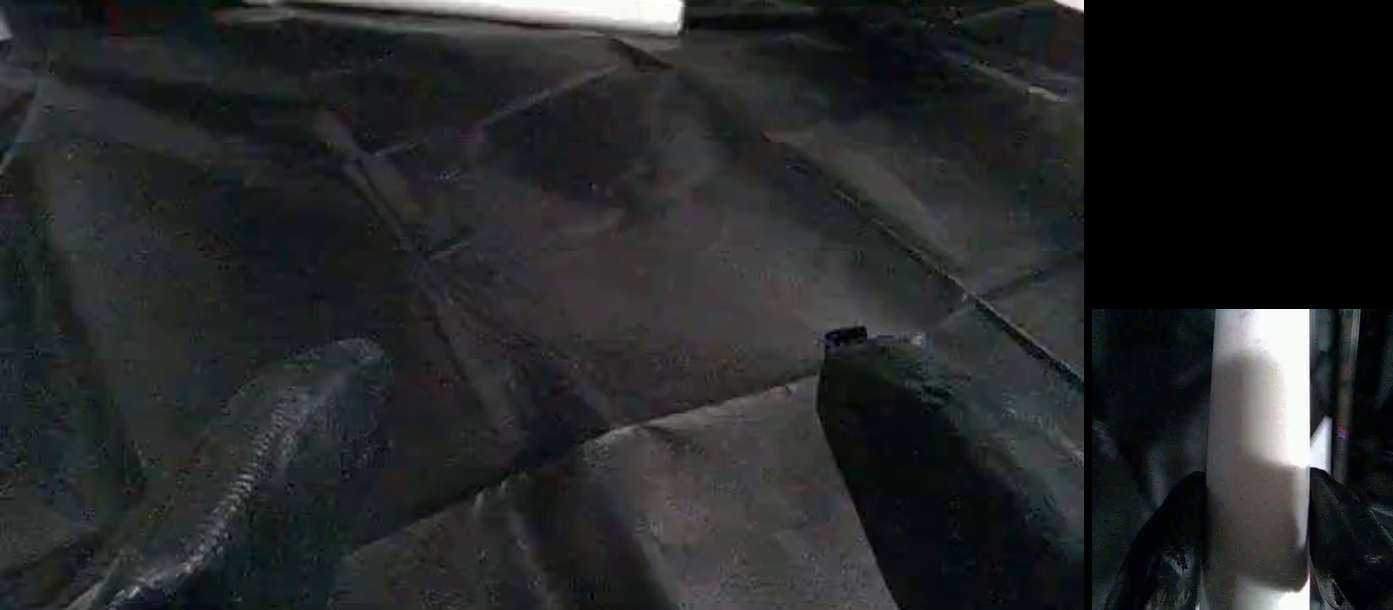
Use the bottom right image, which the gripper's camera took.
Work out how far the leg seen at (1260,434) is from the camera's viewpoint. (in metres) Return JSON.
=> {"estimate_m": 0.084}
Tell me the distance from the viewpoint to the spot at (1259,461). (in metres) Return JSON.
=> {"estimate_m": 0.083}
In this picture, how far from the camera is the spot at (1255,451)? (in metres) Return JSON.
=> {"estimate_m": 0.083}
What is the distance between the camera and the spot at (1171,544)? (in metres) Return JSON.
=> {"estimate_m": 0.065}
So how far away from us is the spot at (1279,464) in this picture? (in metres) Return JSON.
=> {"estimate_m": 0.083}
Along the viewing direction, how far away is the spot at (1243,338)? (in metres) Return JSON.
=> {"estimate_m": 0.088}
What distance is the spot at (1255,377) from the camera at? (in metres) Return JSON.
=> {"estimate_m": 0.086}
